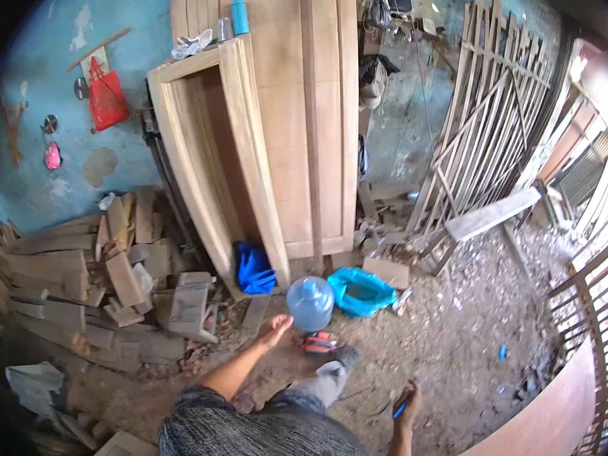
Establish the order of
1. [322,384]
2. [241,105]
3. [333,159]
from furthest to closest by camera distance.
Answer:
[333,159]
[241,105]
[322,384]

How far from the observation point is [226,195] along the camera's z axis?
4.405 ft

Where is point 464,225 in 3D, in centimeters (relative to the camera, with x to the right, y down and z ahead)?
(109.1, -1.9, 132.4)

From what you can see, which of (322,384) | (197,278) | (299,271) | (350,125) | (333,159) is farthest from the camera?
(299,271)

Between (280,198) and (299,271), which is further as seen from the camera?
(299,271)

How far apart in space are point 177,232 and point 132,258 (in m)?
0.44

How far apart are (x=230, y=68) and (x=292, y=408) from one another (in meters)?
1.15

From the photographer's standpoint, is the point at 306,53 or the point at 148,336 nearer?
the point at 306,53

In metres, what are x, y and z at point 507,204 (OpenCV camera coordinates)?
(1.942, -0.239, 1.595)

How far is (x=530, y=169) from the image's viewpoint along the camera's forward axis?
5.165ft

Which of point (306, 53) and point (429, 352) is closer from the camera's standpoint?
point (306, 53)

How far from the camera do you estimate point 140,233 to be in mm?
1451

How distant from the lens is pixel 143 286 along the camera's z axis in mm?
1337

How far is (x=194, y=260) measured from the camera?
1624 mm

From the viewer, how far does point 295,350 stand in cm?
137.2

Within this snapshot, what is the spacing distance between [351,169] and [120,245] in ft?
5.51

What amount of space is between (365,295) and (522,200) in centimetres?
198.7

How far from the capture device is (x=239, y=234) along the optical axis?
1.64 meters

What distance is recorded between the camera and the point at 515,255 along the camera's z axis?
1.72 meters

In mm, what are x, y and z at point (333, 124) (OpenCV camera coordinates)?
(145, -539, 1126)

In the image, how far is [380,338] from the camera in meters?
1.38

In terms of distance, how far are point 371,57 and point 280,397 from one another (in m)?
1.47

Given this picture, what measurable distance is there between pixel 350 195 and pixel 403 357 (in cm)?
113.6
